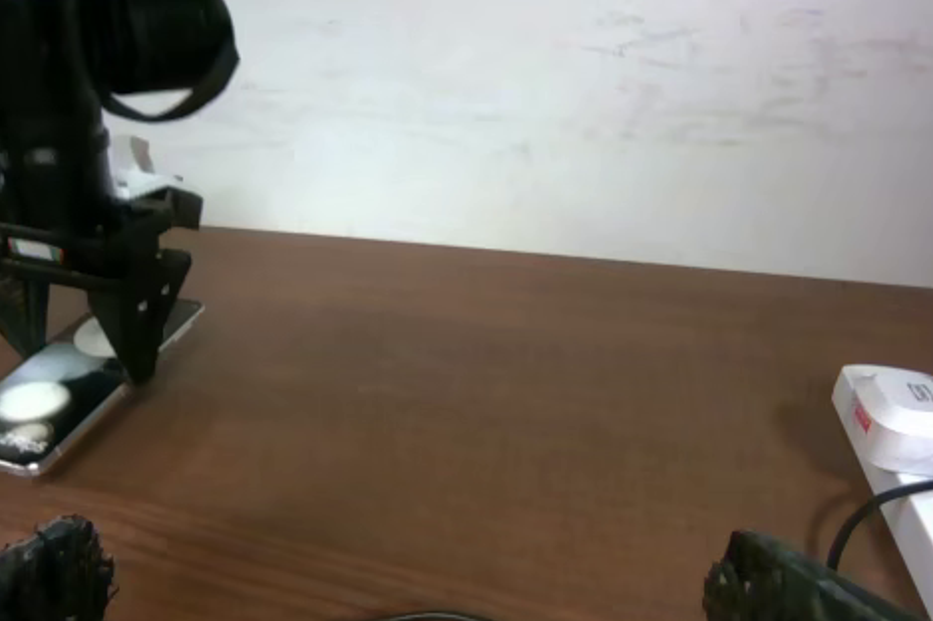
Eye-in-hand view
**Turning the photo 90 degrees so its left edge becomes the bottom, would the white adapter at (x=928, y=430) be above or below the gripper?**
Above

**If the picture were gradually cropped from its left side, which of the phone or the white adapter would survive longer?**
The white adapter

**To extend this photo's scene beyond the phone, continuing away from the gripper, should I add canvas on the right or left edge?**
Left

